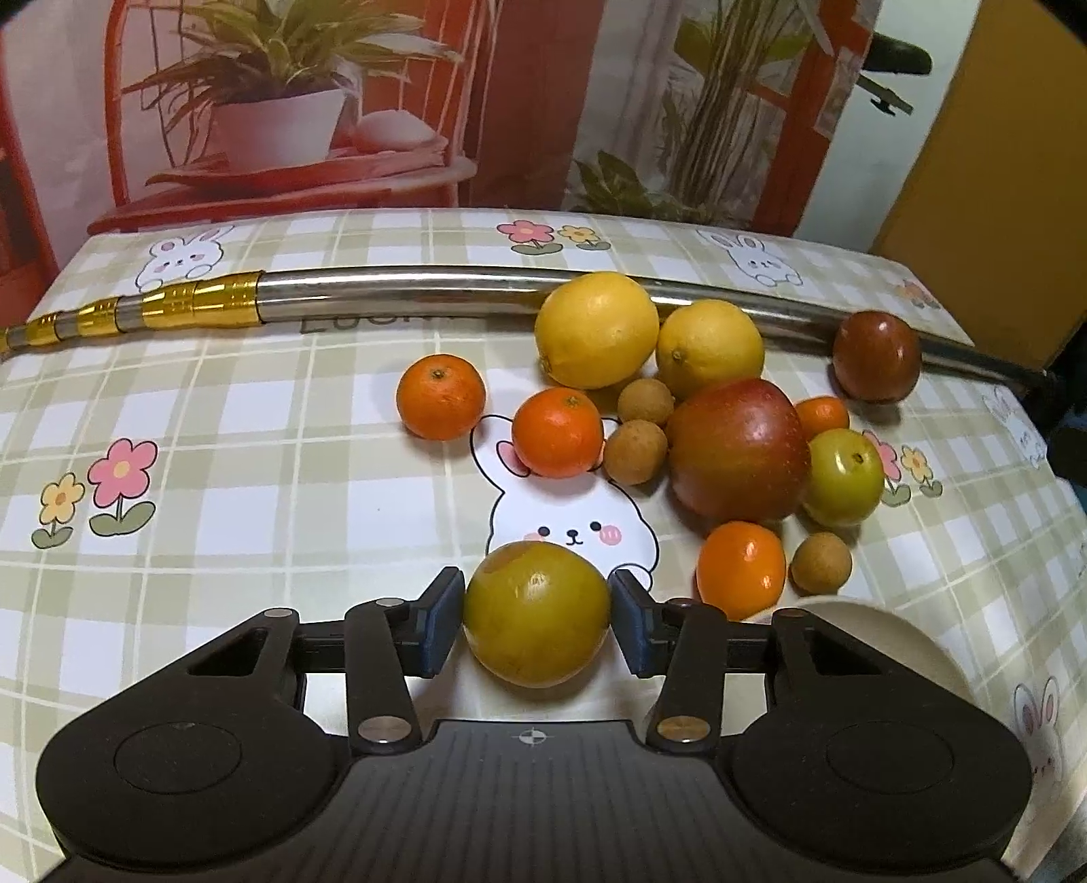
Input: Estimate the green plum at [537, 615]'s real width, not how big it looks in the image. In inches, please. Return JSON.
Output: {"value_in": 1.7}
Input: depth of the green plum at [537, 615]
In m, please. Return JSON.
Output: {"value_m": 0.134}
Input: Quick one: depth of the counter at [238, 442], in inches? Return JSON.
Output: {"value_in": 8.0}
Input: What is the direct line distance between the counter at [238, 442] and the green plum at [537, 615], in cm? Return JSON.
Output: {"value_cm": 15.9}
